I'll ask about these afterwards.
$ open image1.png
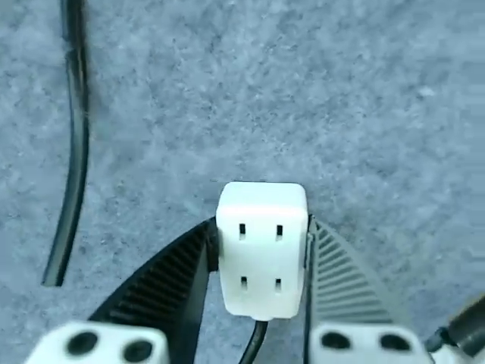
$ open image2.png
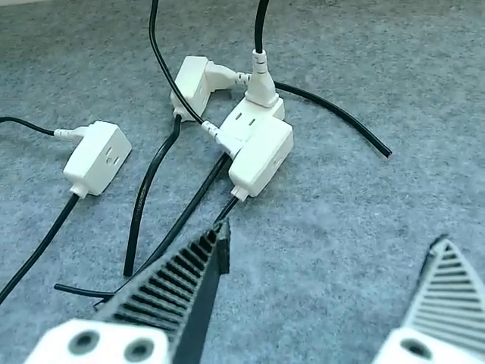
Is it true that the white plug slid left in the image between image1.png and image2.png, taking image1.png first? yes
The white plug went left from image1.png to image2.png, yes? yes
